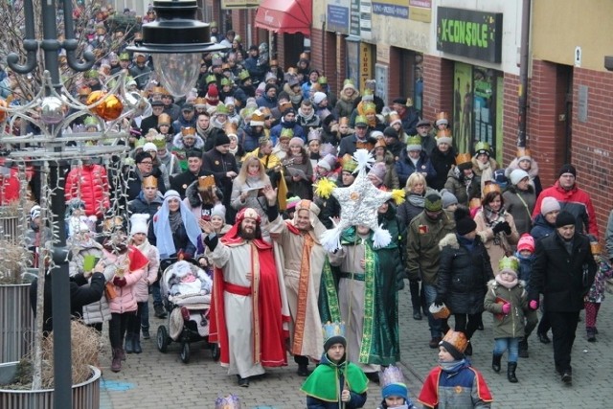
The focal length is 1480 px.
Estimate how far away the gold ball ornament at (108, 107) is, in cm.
764.5
